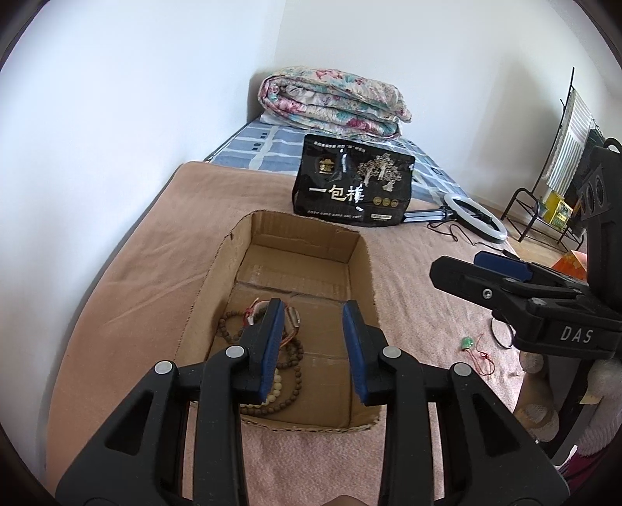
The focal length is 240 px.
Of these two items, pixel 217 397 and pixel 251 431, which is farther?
pixel 251 431

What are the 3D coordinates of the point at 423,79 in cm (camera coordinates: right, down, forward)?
(76.5, -113.7, 122.1)

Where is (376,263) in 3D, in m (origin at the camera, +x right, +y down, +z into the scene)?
(0.107, 0.031, 0.388)

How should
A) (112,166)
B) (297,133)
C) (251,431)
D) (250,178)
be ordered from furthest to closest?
1. (297,133)
2. (250,178)
3. (112,166)
4. (251,431)

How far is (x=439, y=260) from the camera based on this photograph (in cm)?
11.7

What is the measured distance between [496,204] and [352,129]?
1.775 metres

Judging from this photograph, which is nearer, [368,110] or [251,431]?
[251,431]

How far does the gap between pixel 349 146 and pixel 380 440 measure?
1.457 feet

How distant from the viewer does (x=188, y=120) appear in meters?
0.476

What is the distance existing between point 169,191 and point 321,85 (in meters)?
0.838

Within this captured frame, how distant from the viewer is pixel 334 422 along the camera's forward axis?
188mm

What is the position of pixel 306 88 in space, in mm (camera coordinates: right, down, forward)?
(-21, -707, 916)

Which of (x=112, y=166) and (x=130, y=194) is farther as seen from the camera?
(x=130, y=194)

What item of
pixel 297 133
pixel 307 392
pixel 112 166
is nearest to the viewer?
pixel 307 392

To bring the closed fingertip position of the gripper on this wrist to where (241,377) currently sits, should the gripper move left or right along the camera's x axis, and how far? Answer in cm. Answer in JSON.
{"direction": "left", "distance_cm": 2.3}

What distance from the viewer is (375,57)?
1.156 metres

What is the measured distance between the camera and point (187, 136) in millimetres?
496

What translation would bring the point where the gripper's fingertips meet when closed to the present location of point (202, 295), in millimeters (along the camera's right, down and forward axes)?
(-105, 14, 81)

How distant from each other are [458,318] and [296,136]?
2.864 feet

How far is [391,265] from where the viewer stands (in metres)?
0.391

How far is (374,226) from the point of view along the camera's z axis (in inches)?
18.94

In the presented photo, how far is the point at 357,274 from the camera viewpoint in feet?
1.024

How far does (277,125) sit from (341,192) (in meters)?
0.778

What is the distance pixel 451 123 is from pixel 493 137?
18.15 inches

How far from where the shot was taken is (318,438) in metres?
0.177

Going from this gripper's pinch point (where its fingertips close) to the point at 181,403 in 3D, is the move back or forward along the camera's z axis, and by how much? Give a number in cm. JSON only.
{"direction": "back", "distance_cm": 7.1}

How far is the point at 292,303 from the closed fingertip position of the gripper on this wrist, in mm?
167
